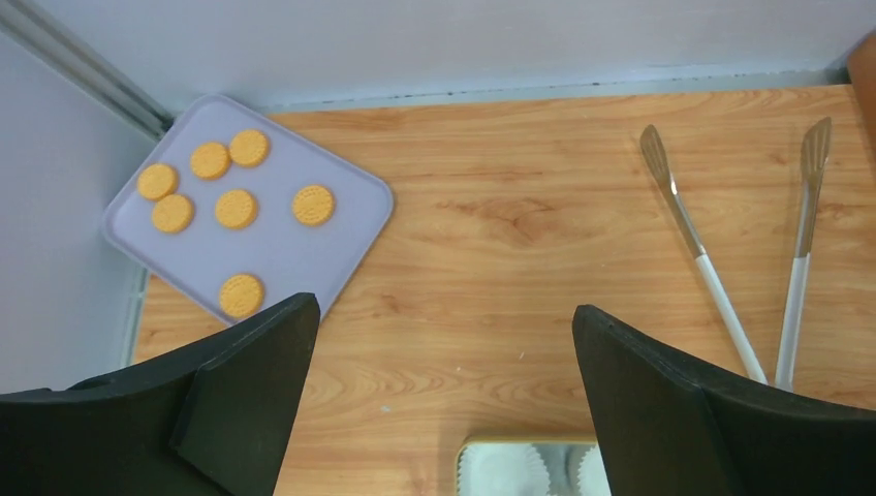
After a horizontal flip of this frame, like a selfie preview, where would the cookies appear: left or right? -> right
If the cookies were removed, would the number of items to the left of the gripper, from the camera's view, go down? -> yes
